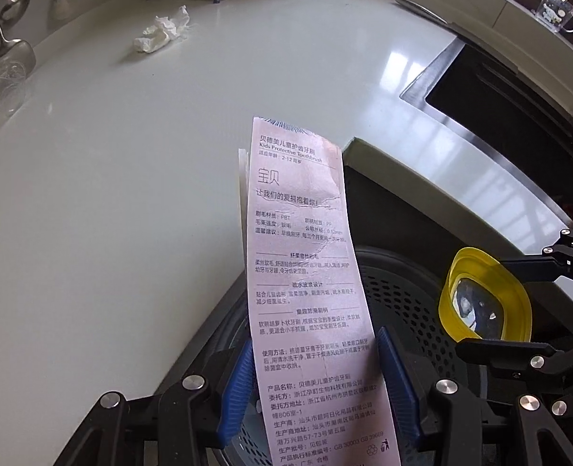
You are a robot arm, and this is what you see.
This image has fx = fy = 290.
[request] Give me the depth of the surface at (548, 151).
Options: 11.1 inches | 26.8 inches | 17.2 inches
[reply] 17.2 inches
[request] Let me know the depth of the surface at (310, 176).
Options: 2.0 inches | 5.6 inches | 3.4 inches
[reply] 5.6 inches
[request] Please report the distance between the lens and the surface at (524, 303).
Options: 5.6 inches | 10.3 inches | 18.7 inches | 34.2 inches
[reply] 5.6 inches
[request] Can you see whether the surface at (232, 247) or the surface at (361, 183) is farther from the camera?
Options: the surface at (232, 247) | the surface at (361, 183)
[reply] the surface at (361, 183)
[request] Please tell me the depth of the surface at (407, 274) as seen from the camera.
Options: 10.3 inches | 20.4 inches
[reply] 10.3 inches
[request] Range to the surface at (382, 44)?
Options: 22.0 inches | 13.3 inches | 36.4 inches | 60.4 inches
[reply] 13.3 inches
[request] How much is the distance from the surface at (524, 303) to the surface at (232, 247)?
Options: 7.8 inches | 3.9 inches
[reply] 7.8 inches
